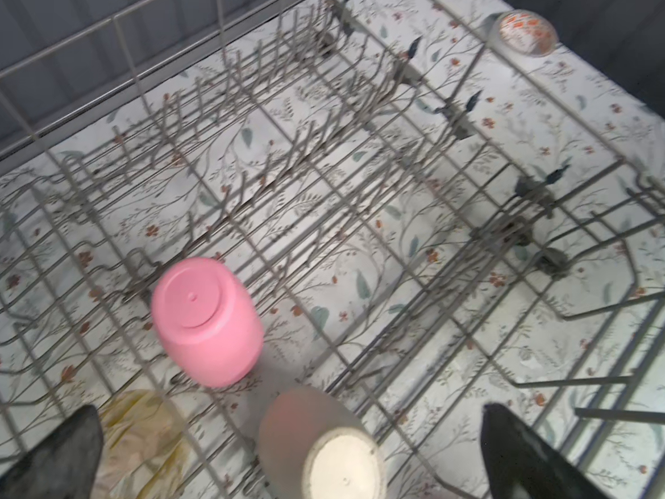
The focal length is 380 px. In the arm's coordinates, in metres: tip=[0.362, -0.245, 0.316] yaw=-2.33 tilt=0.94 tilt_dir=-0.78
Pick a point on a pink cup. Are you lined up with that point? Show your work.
Pink cup: at (208, 325)
Going straight down, the gripper lands at: (280, 423)
Offset right in the image ~ -0.049 m
Offset up in the image ~ 0.054 m
Image right, in the arm's axes = (cos(yaw), sin(yaw)) = (cos(-2.33), sin(-2.33)) = (-0.688, -0.725)
Image up, in the arm's axes = (-sin(yaw), cos(yaw)) = (0.725, -0.688)
Move = offset right * image right + offset up * image up = -0.049 * (-0.688, -0.725) + 0.054 * (0.725, -0.688) = (0.073, -0.002) m
New position = tip + move = (0.362, -0.245) + (0.073, -0.002) = (0.435, -0.247) m
Distance to move = sqrt(0.073**2 + (-0.002)**2) = 0.073 m
Lined up (within 0.02 m)? 0.073 >= 0.02, so no
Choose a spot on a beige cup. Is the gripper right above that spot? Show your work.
Beige cup: at (321, 462)
Going straight down, the gripper lands at: (280, 423)
Offset right in the image ~ 0.023 m
Offset up in the image ~ -0.018 m
Image right, in the arm's axes = (cos(yaw), sin(yaw)) = (cos(-2.33), sin(-2.33)) = (-0.688, -0.725)
Image up, in the arm's axes = (-sin(yaw), cos(yaw)) = (0.725, -0.688)
Move = offset right * image right + offset up * image up = 0.023 * (-0.688, -0.725) + (-0.018) * (0.725, -0.688) = (-0.029, -0.004) m
New position = tip + move = (0.362, -0.245) + (-0.029, -0.004) = (0.333, -0.249) m
Distance to move = sqrt((-0.029)**2 + (-0.004)**2) = 0.029 m
Lined up (within 0.02 m)? 0.029 >= 0.02, so no
